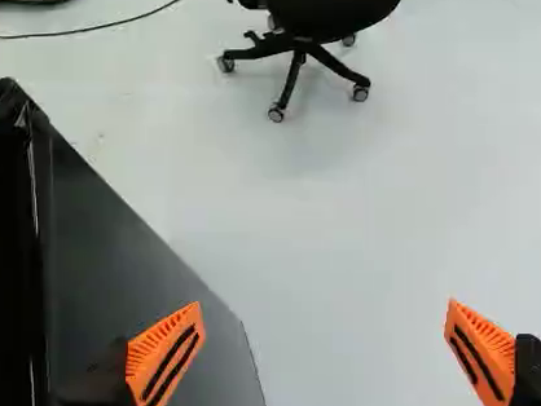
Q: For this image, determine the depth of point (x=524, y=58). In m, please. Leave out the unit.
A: 1.493
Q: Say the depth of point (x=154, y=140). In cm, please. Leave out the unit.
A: 135.2
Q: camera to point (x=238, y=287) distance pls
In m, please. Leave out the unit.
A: 0.980
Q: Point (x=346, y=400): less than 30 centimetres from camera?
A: Nope
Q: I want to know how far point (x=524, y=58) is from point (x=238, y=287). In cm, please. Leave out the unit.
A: 182.0
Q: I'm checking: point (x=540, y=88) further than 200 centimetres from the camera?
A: Nope
